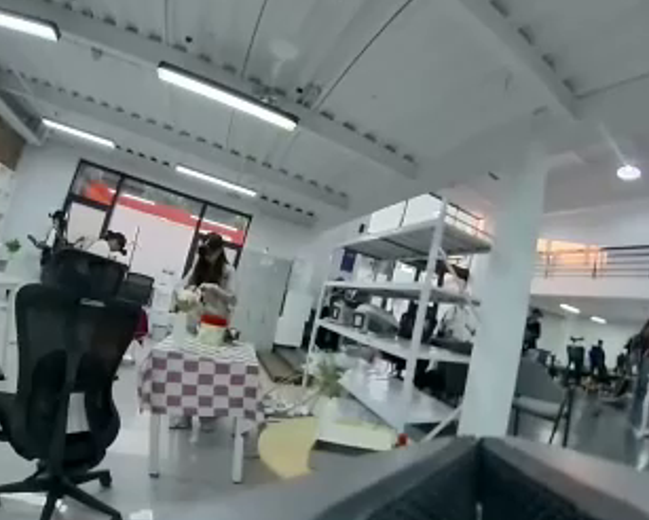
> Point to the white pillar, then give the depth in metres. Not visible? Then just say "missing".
x=506, y=301, 1.7 meters
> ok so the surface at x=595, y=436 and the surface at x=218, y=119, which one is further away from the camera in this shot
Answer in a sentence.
The surface at x=218, y=119 is further.
